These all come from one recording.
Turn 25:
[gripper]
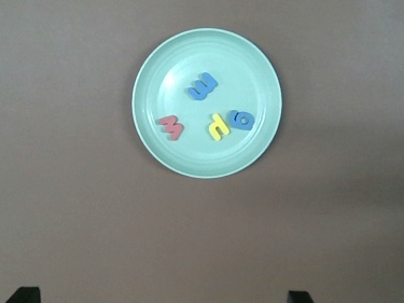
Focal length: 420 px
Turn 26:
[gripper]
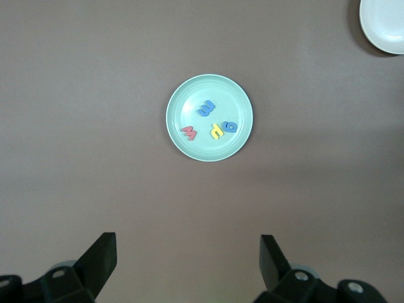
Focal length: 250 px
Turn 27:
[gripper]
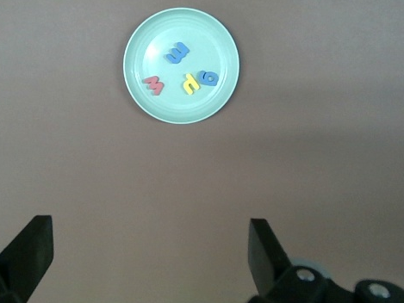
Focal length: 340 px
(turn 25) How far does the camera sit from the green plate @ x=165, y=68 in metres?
0.567
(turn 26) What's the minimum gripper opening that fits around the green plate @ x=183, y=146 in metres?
0.200
